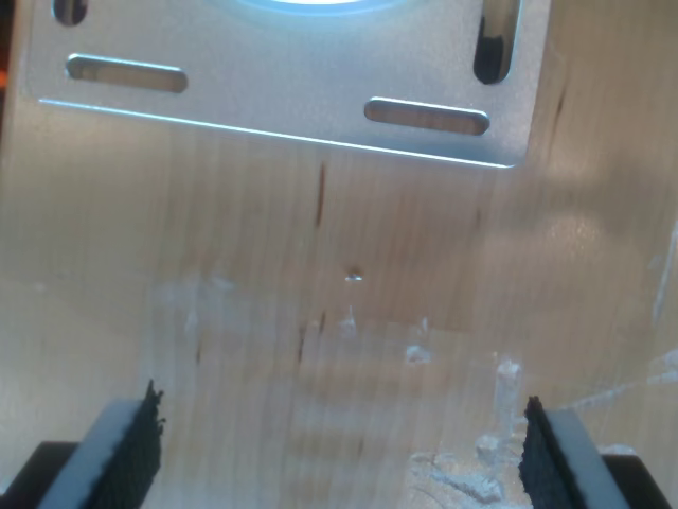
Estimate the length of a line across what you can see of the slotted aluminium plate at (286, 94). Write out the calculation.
True size ≈ 12.9 cm
Opposite edges: (23, 83), (537, 83)
Apparent size = 537 − 23 = 514 px
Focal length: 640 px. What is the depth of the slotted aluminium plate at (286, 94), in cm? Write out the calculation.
Depth = focal length × true size ÷ apparent size = 640 × 12.9 ÷ 514 = 16.1 cm
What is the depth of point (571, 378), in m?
0.173
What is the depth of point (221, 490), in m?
0.181
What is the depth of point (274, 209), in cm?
17.1
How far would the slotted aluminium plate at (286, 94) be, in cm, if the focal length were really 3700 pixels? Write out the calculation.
Depth = focal length × true size ÷ apparent size = 3700 × 12.9 ÷ 514 = 92.9 cm
